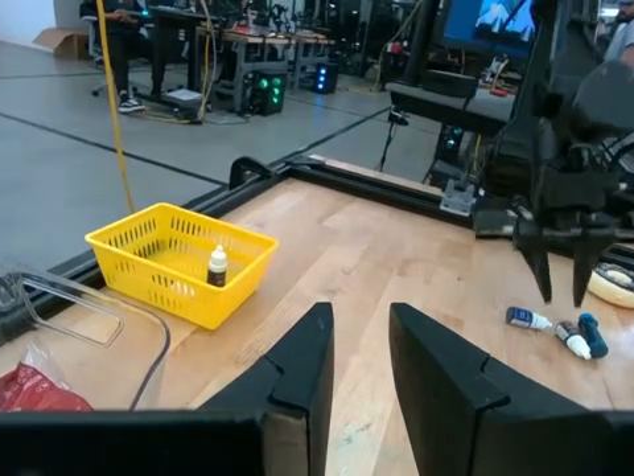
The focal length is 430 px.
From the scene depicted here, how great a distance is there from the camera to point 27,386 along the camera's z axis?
270mm

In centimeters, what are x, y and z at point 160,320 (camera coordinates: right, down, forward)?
(-14.3, 7.6, 39.1)

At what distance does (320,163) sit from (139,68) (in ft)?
14.646

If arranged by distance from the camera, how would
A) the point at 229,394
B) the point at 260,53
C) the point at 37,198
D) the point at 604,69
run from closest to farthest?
the point at 229,394 → the point at 604,69 → the point at 37,198 → the point at 260,53

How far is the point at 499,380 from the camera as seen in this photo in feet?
0.217

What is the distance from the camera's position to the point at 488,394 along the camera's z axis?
0.202 feet

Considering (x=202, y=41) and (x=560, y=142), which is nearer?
(x=560, y=142)

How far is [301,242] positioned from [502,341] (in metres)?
0.272

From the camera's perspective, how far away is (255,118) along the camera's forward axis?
4.515 metres

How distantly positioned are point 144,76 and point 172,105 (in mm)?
753

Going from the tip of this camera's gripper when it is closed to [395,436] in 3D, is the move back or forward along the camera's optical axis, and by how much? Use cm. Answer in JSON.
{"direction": "forward", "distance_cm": 21.0}

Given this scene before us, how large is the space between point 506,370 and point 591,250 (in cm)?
43.6

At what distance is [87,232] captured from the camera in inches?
82.02

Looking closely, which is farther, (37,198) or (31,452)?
(37,198)

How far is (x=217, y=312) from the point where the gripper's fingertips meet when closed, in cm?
28.7

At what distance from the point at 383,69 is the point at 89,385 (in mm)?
5571

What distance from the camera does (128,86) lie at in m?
4.001

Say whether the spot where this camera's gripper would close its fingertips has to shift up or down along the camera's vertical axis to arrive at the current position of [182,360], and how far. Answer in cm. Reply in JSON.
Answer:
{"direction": "down", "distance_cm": 8.1}

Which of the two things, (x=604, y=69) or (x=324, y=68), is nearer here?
(x=604, y=69)

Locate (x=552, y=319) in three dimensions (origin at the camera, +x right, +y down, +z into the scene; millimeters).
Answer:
(278, 96, 497)

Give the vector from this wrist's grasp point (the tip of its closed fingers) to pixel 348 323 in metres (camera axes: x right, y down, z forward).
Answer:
(0.020, 0.066, 0.325)

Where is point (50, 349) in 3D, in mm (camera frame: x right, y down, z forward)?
(-214, 90, 342)

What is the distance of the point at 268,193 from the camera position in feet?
2.318

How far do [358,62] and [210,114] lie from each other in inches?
83.53

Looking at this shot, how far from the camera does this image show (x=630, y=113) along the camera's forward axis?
0.385m

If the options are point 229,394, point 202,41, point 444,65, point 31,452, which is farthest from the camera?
point 202,41

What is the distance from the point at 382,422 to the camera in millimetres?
329
